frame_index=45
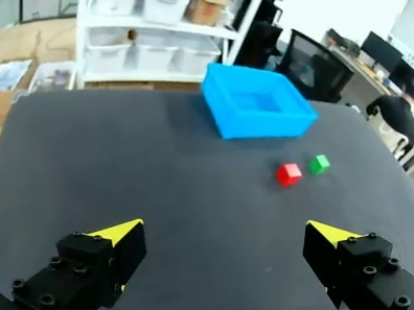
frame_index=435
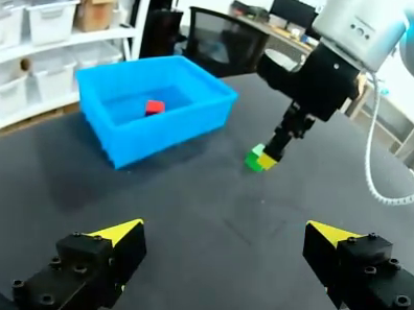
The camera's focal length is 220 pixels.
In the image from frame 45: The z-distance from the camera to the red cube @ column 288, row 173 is 37.0 cm.
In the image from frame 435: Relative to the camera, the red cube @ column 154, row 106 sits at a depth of 34.0 cm.
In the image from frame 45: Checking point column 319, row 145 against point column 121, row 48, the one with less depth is point column 319, row 145.
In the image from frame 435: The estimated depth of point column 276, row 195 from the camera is 32.1 cm.
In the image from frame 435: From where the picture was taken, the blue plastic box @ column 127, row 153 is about 27.3 cm away.
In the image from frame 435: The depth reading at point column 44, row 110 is 112.5 cm.
